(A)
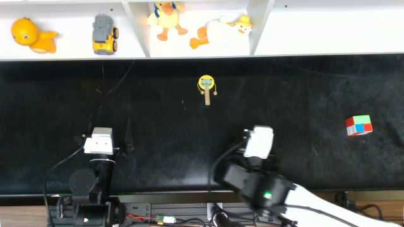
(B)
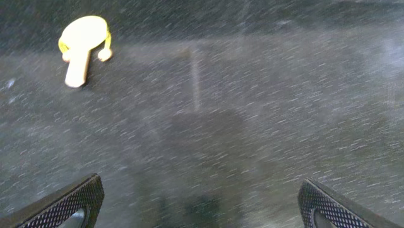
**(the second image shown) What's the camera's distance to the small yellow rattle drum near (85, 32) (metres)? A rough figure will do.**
0.25 meters.

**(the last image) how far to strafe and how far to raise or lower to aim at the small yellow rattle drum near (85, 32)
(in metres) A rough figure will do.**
Left 0.14 meters / up 0.05 meters.

